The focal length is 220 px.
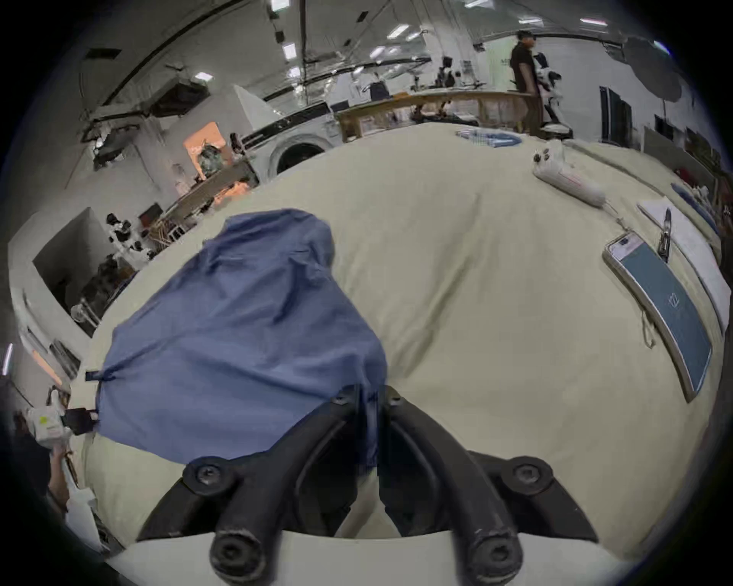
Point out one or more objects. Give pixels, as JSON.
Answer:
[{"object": "person", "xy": [526, 76]}, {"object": "pen", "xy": [665, 234]}]

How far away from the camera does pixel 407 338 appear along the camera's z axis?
124 mm

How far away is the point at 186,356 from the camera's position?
20.7 centimetres

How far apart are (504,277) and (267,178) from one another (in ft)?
4.87

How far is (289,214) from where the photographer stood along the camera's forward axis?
0.28 metres

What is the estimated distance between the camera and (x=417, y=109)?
449.9cm

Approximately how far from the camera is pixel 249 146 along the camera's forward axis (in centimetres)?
101.2

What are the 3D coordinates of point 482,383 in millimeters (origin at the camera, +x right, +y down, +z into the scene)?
(59, 45, 93)

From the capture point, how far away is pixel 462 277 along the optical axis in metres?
0.14

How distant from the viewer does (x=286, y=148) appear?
1.09 m

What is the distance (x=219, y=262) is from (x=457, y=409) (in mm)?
318

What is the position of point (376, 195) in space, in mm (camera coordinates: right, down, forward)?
(13, -133, 277)

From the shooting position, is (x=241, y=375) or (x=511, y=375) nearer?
(x=511, y=375)

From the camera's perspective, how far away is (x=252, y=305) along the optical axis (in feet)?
0.79

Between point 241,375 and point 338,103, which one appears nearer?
point 241,375

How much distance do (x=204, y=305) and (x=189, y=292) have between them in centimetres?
7.4

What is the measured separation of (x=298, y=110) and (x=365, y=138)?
0.63 metres

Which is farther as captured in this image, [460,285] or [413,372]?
[460,285]
